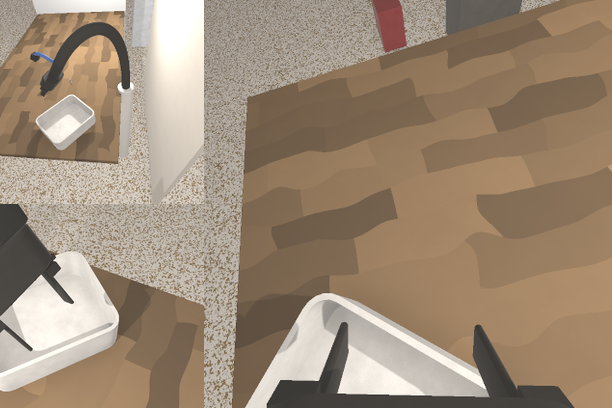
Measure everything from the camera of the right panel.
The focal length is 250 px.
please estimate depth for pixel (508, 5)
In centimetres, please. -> Approx. 159.3 cm
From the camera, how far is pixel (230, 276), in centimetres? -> Approx. 126.0 cm
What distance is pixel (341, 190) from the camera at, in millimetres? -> Approx. 385 mm
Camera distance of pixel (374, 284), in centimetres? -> Approx. 31.7 cm
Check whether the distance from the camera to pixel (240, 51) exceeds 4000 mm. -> Nope
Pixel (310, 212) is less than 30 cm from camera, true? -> Nope
